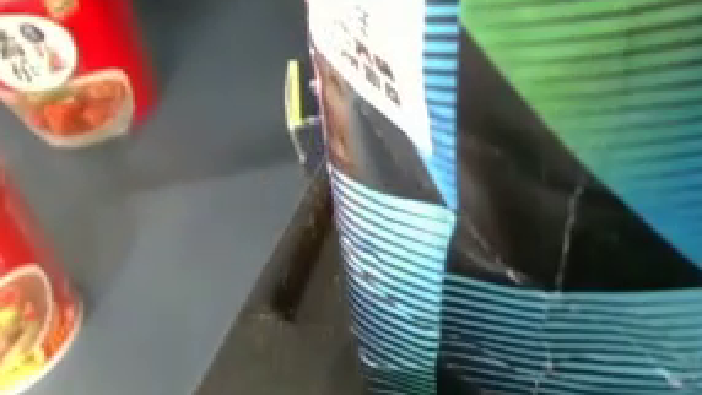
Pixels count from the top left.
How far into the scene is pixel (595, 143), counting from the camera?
I'd say 4.4 centimeters.

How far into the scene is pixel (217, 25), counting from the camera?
I'd say 51.6 centimeters.

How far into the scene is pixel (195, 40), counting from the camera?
I'd say 51.2 centimeters.

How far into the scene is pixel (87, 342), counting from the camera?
I'd say 38.2 centimeters.

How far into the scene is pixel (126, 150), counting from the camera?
I'd say 46.0 centimeters.

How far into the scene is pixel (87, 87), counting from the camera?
I'd say 43.5 centimeters.

